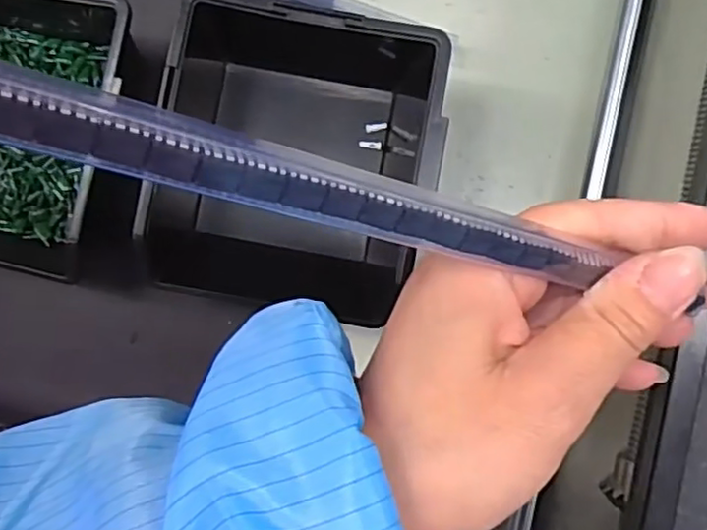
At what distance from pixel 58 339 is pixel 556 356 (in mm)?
281

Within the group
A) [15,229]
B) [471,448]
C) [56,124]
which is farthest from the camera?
[15,229]

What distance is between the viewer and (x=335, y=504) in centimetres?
15.4

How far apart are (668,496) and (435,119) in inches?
6.52

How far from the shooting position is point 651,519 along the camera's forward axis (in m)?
0.24

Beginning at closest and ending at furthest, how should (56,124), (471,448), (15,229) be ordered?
(56,124) < (471,448) < (15,229)

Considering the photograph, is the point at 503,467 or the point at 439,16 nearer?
the point at 503,467

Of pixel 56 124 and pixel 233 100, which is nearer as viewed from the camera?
pixel 56 124

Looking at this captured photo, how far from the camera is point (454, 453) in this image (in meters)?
0.17

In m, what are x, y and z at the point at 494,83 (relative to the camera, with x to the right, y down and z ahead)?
(0.074, -0.097, 0.356)

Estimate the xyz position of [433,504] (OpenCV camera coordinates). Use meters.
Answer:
(0.018, 0.057, 0.166)

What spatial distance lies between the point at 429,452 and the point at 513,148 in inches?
8.93

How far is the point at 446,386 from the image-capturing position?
6.74 inches

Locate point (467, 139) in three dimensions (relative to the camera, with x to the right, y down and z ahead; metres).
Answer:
(0.059, -0.067, 0.354)

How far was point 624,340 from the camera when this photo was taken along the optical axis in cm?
17.8

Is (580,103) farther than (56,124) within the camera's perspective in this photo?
Yes

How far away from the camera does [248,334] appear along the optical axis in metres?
0.19

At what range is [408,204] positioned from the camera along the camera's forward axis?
15.2 cm

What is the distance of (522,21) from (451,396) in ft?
0.83

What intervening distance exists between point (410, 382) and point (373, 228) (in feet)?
0.15

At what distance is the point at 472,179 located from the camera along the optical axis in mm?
355

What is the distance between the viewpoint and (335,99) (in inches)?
13.77

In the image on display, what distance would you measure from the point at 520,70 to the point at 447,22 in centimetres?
4.6
